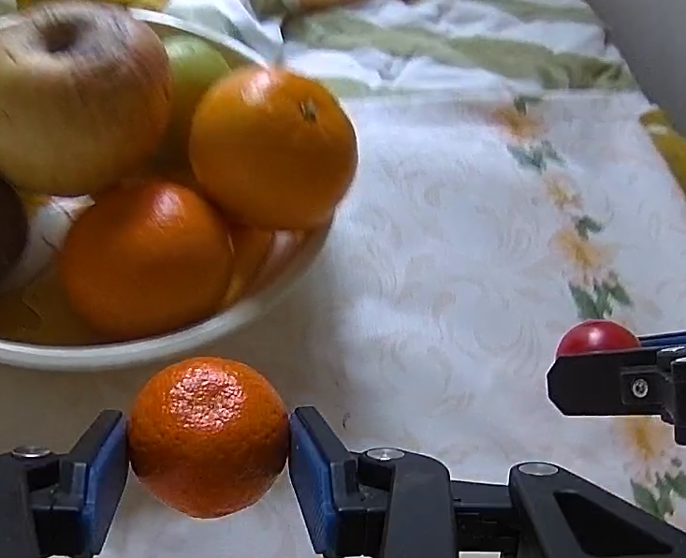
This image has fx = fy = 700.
Q: Quick check: how far is the point at 272,269 from the point at 566,305? Report lengths in cm. Reply in plain English.
A: The real-world distance between the point at 272,269 and the point at 566,305 is approximately 14.1 centimetres.
Q: From where this photo was taken, how far away is the point at 261,362? Report lengths in cm. Reply in plain English.
A: The camera is separated from the point at 261,362 by 24.4 centimetres.
Q: Which of the point at 566,305 and the point at 618,521 is at the greater distance from the camera? Reply in plain English.
A: Of the two, the point at 566,305 and the point at 618,521, the farther is the point at 566,305.
Q: Is the point at 175,543 nearer the camera than the point at 272,269, or is it the reverse? Reply in plain English.
A: Depth-wise, of the point at 175,543 and the point at 272,269, the nearer is the point at 175,543.
Q: How far is the point at 550,240 from where the picture was taken? Report lengths in cm. Reply in plain English.
A: The distance between the lens and the point at 550,240 is 32.6 centimetres.
Q: How much distance separates the camera from the point at 293,173? Report lengths in cm. Reply in plain English.
A: Looking through the camera, the point at 293,173 is about 21.7 centimetres away.
